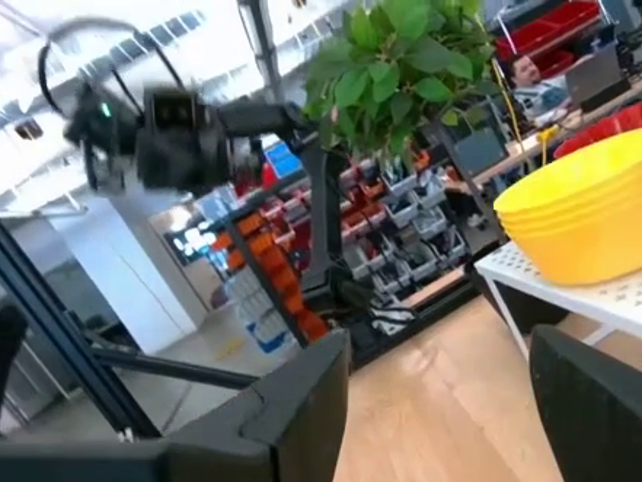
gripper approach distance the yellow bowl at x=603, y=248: 166 mm.
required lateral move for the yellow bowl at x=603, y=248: Right.
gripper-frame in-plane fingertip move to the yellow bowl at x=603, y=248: Right 113 mm; down 31 mm.
